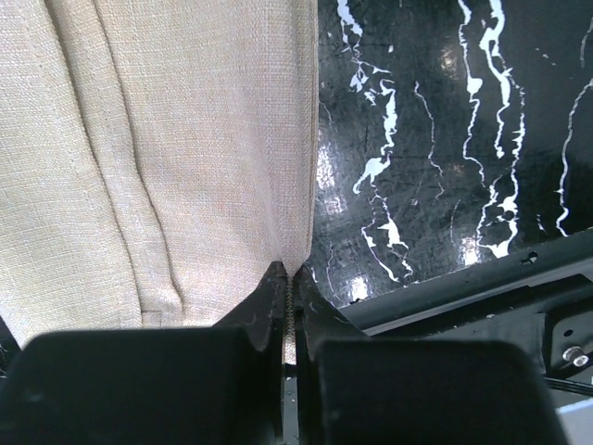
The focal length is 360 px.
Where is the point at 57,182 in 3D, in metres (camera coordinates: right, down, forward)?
(-0.103, -0.019, 0.153)

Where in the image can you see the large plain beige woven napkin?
[166, 138]

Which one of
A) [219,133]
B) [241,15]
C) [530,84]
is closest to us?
[241,15]

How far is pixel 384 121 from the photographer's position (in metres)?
0.17

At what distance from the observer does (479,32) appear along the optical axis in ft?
0.50

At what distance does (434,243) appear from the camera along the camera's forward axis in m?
0.20

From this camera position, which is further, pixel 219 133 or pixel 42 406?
pixel 219 133

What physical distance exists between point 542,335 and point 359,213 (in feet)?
0.55

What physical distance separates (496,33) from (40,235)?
22.1 cm

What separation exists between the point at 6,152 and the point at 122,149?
46mm

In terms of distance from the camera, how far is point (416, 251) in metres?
0.20

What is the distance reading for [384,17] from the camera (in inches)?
5.72

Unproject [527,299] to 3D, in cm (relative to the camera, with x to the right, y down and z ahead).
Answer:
(14.7, 4.7, 22.9)

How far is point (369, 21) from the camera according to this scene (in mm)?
145

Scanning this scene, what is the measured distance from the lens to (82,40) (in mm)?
124

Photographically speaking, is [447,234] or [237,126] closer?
[237,126]

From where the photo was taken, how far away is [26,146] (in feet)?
0.47

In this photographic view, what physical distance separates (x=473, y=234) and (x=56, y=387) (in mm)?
207
